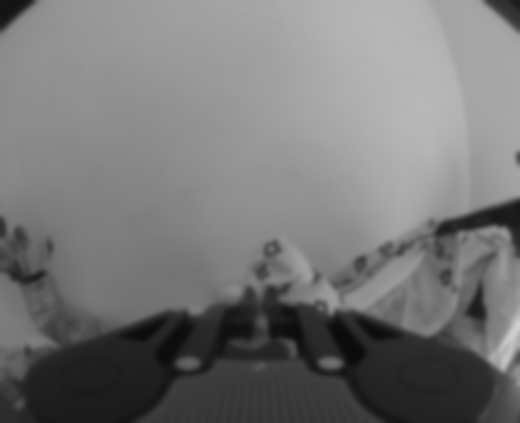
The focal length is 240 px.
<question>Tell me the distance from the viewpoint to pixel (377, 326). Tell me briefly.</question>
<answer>Close to 78 mm.</answer>
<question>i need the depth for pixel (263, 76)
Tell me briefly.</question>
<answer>633 mm.</answer>
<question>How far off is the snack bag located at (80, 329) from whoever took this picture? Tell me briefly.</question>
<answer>The camera is 534 mm from the snack bag located at (80, 329).</answer>
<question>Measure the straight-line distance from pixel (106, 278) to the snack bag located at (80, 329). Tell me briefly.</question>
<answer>Approximately 201 mm.</answer>
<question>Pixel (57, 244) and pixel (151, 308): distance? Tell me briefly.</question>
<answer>About 410 mm apart.</answer>
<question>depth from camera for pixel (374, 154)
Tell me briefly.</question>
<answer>Depth: 772 mm.</answer>
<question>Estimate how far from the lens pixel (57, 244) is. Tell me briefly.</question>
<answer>Pixel (57, 244) sits about 606 mm away.</answer>
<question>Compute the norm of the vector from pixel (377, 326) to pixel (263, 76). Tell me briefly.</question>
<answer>About 766 mm.</answer>
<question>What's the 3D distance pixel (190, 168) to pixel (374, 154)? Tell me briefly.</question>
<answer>Estimated: 634 mm.</answer>
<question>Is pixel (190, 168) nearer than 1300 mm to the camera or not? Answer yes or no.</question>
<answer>Yes</answer>
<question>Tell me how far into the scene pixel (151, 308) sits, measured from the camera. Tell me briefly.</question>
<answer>Approximately 732 mm.</answer>
